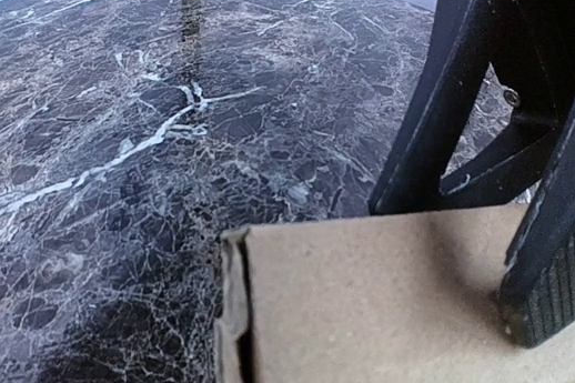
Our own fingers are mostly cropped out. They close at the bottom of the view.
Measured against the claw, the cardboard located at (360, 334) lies right.
